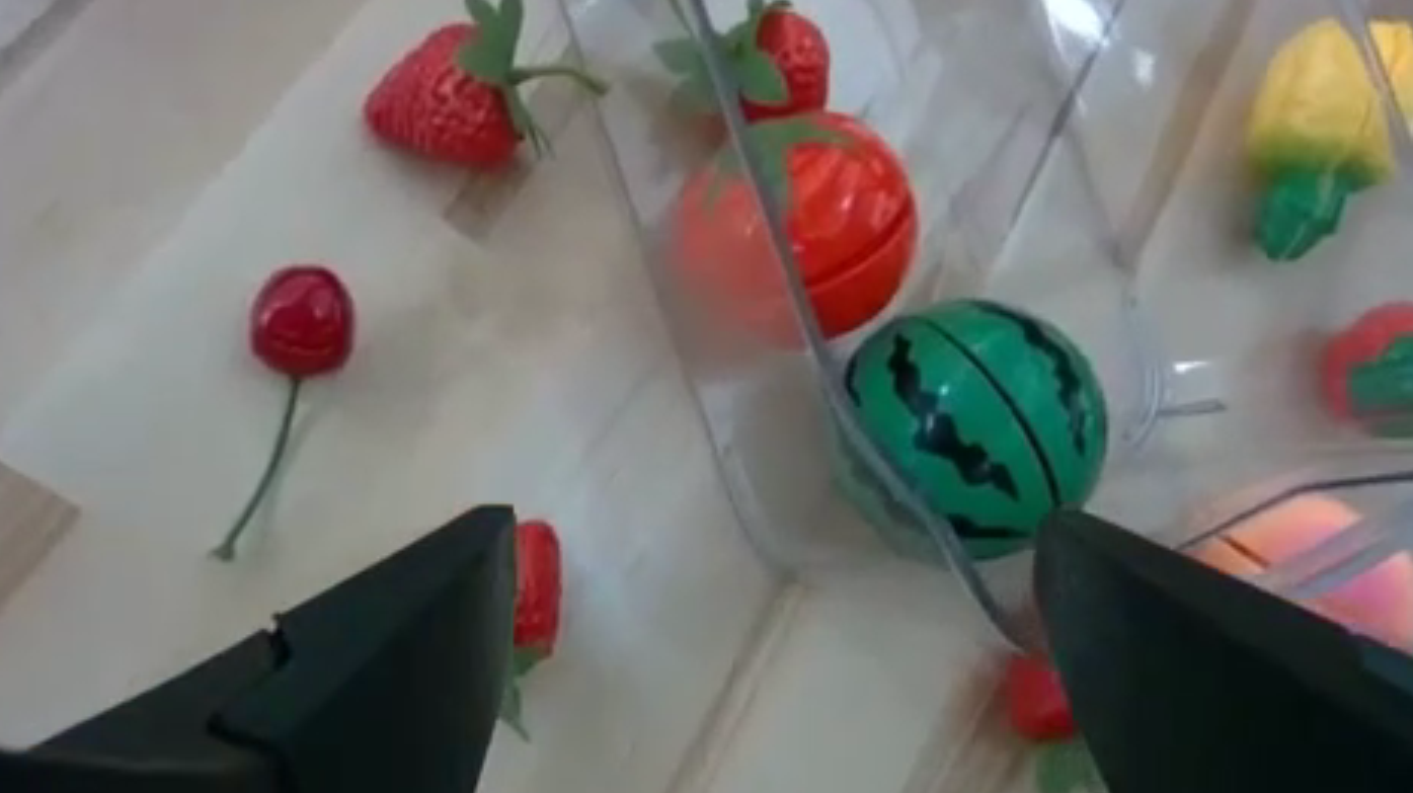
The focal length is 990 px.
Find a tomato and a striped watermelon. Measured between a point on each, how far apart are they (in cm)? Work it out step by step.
Tomato: pixel (797, 223), depth ≈ 20.9 cm
Striped watermelon: pixel (979, 423), depth ≈ 20.6 cm
Offset in the image plane ≈ 5.7 cm
Depth offset = 20.9 - 20.6 = 0.3 cm
Total distance = √(offset in the image plane² + depth offset²) = √(5.7² + 0.3²) = 5.7 cm
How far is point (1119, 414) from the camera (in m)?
0.293
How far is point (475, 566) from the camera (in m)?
0.089
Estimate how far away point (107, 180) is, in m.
0.212
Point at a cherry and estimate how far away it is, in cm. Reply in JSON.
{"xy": [299, 317], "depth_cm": 20.3}
